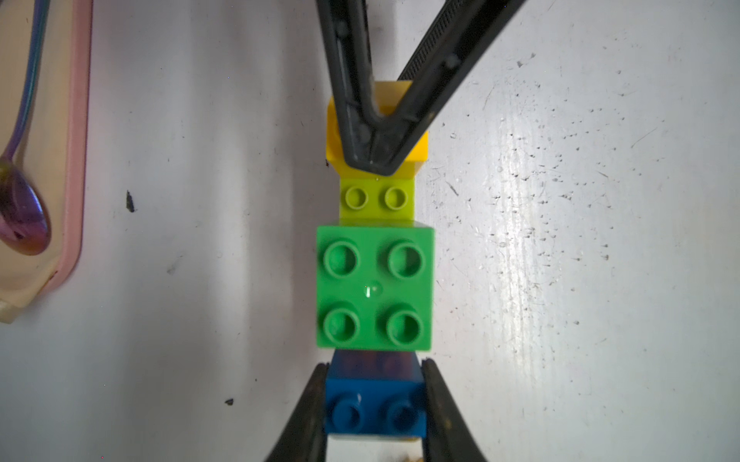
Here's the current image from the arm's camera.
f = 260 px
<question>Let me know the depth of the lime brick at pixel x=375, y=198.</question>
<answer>0.095 metres.</answer>
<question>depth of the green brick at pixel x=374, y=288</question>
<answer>0.078 metres.</answer>
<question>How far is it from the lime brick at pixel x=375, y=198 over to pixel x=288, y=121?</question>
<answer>0.109 metres.</answer>
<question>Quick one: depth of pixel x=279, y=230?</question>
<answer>0.169 metres.</answer>
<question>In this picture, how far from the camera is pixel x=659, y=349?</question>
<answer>0.159 metres.</answer>
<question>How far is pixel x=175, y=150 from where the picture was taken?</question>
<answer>0.173 metres.</answer>
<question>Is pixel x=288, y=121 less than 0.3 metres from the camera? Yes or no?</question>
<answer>Yes.</answer>
